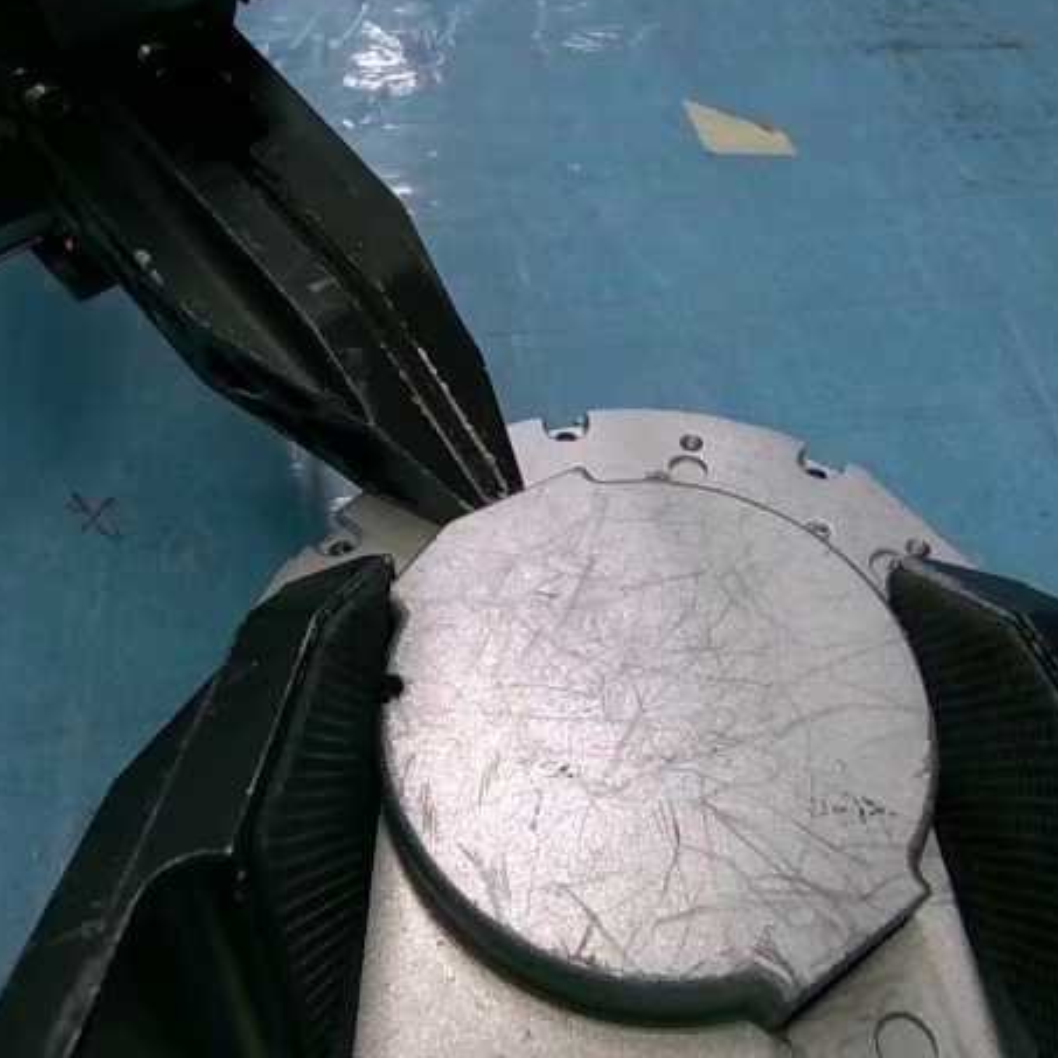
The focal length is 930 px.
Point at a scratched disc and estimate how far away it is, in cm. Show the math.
Location: (659, 732)
Edge pixels: (383, 732), (933, 767)
Size in the image = √((933 - 383)² + (767 - 732)²) = 551 px
Actual size ≈ 4.9 cm
Distance from the camera = focal length × actual size / size in the image = 930 × 4.9 / 551 = 8.3 cm
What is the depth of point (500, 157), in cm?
23.4
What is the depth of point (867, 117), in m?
0.262
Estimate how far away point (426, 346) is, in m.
0.106
